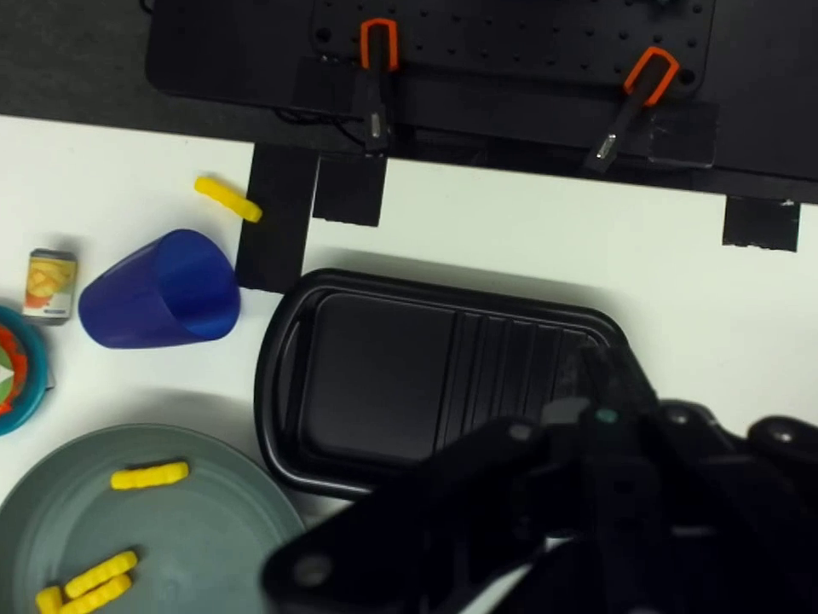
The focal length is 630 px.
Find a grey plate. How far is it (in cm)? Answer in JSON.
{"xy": [204, 528], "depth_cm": 45.3}
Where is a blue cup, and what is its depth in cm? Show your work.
Location: (130, 298)
Opposite edges: (150, 243), (166, 346)
Apparent span = √((166 - 150)² + (346 - 243)²) = 104 px
Physical span ≈ 6.9 cm
Depth = focal length · physical span / apparent span = 630 · 6.9 / 104 = 41.8 cm
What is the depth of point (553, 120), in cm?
48.0
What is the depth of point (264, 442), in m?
0.421
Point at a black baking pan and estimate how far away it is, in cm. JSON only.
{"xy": [377, 374], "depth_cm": 44.2}
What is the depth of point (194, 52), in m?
0.515
